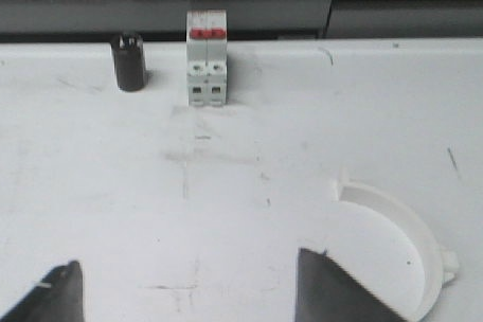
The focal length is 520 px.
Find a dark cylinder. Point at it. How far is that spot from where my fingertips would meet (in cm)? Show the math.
Where the fingertips would meet: pixel (196, 300), depth ≈ 11.7 cm
Dark cylinder: pixel (126, 45), depth ≈ 47.0 cm
Forward = object depth - fingertip depth = 47.0 - 11.7 = 35.3 cm
Right of the fingertips ≈ -5.4 cm
Down from the fingertips ≈ -13.3 cm
Total distance = √(forward² + right² + down²) = √(35.3² + (-5.4)² + (-13.3)²) = 38.1 cm
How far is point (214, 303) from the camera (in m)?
0.369
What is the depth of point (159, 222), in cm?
41.2
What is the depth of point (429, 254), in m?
0.379
